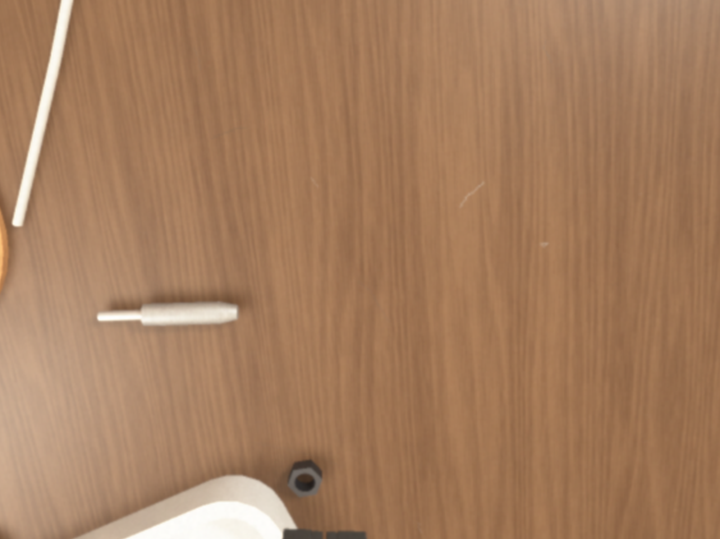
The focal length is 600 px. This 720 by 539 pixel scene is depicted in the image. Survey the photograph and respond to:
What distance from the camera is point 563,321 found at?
0.242 m

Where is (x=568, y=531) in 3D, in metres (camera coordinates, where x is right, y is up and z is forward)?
(0.091, -0.115, 0.266)

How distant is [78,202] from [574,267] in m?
0.192

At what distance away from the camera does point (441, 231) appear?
0.758 ft

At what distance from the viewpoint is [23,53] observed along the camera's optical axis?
0.207 metres

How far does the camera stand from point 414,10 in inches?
8.34

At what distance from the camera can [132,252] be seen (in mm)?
226

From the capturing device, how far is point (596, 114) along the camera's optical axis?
0.224 meters

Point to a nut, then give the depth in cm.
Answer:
(301, 485), 25.0 cm

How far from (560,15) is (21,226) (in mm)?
213

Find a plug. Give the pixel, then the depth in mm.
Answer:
(175, 313), 224 mm

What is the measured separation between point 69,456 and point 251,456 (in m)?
0.077

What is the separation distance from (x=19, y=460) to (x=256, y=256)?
5.36 inches

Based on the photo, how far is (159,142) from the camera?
0.217 metres

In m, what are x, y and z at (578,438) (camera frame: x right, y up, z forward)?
(0.091, -0.071, 0.255)

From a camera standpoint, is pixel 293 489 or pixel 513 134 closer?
pixel 513 134

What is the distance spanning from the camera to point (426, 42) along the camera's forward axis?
0.215 m
